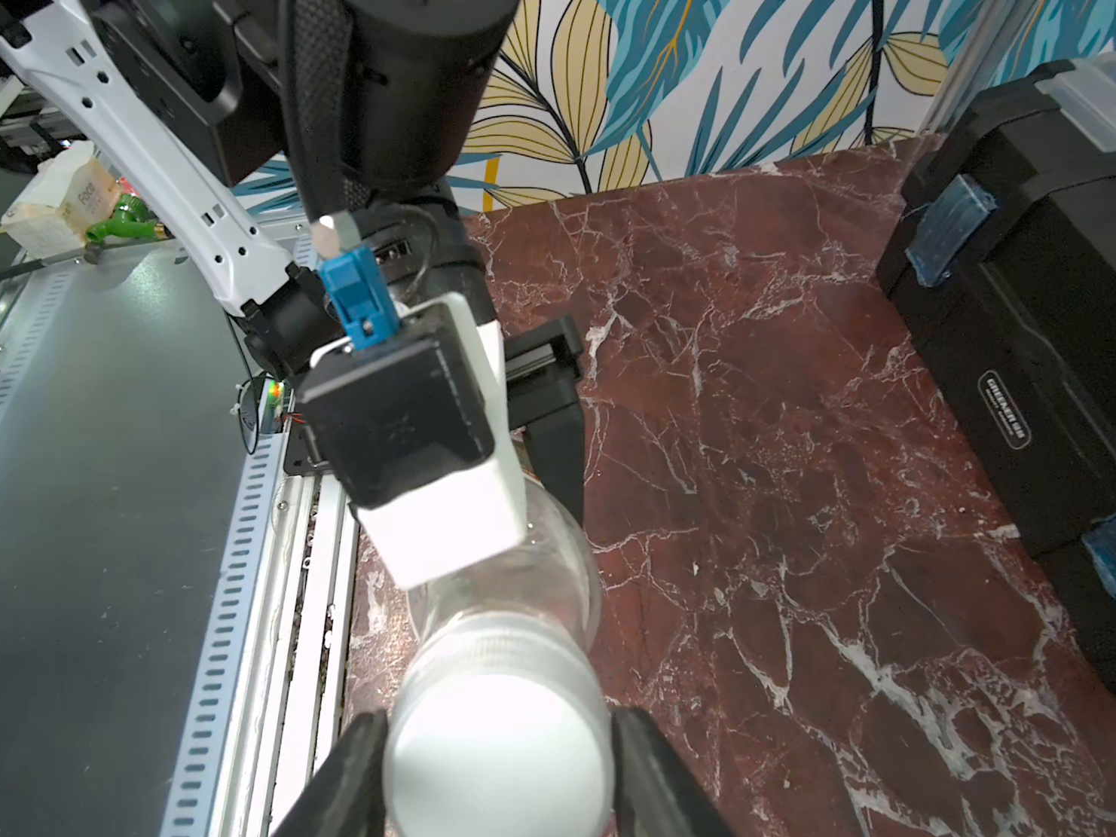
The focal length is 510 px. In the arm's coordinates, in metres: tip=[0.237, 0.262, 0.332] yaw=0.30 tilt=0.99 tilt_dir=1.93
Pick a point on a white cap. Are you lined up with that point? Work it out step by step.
White cap: pixel (494, 790)
Going straight down, the gripper lands at: (503, 734)
Gap right in the image ≈ 0.000 m
Gap up in the image ≈ -0.008 m
Image right, in the arm's axes = (cos(yaw), sin(yaw)) = (cos(0.30), sin(0.30)) = (0.955, 0.296)
Image up, in the arm's axes = (-sin(yaw), cos(yaw)) = (-0.296, 0.955)
Move = gap right · image right + gap up · image up = 0.000 · (0.955, 0.296) + (-0.008) · (-0.296, 0.955) = (0.002, -0.008) m
New position = tip + move = (0.237, 0.262) + (0.002, -0.008) = (0.239, 0.254) m
Length of the move = √(0.002² + (-0.008)²) = 0.008 m
Lined up (within 0.02 m)? 0.008 < 0.02, so yes
